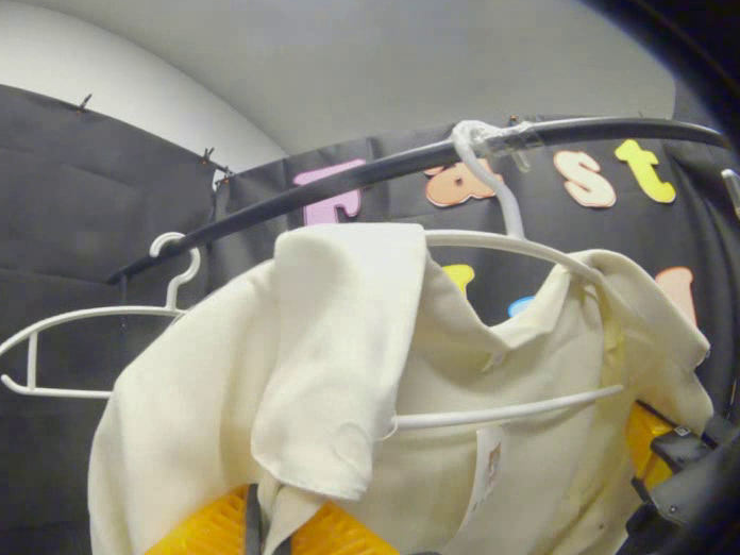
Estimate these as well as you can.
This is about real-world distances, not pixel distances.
(1) Any idea how far the spot at (229,279) is from the spot at (466,143)? No need to be exact.
Solution: 96 cm
(2) what's the real distance the spot at (110,360) to the spot at (515,308)
No need to be exact.
Solution: 101 cm
(3) How far away does the spot at (229,279) sit from the point where this was shot? No need to be exact.
Solution: 101 cm
(4) What is the depth value of the spot at (63,454)? No need to be exact.
Solution: 43 cm
(5) What's the depth to the spot at (466,143)? No need to be exact.
Solution: 20 cm
(6) Give the depth of the spot at (107,196) relative to the camera. No need to be exact.
Solution: 78 cm
(7) The spot at (110,360) — depth? No need to be exact.
Solution: 63 cm
(8) Tell me the distance from the viewpoint to the spot at (248,179). No need to be exact.
Solution: 123 cm
